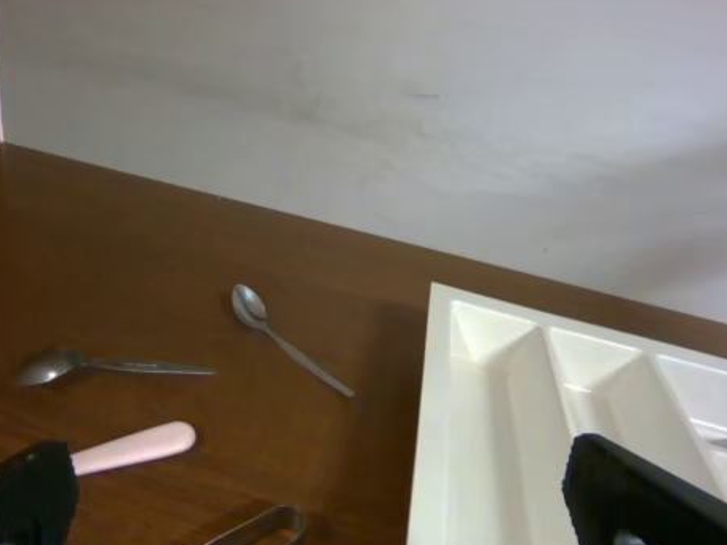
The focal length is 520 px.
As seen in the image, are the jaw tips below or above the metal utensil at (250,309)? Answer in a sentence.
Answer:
In the image, the jaw tips are below the metal utensil at (250,309).
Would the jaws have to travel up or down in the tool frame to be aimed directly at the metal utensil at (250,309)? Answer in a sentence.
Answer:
For pointing at the metal utensil at (250,309), the required vertical shift in gripper coordinates is down.
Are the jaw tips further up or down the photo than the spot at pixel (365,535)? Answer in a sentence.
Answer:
In the photo, the jaw tips appear further up.
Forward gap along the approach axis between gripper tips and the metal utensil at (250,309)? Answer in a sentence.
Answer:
The approach depth from the fingertips to the metal utensil at (250,309) is about 30.6 centimeters.
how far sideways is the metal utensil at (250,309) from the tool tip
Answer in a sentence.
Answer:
Compared with the fingertips, the metal utensil at (250,309) sits off to the side by 6.2 centimeters to the left.
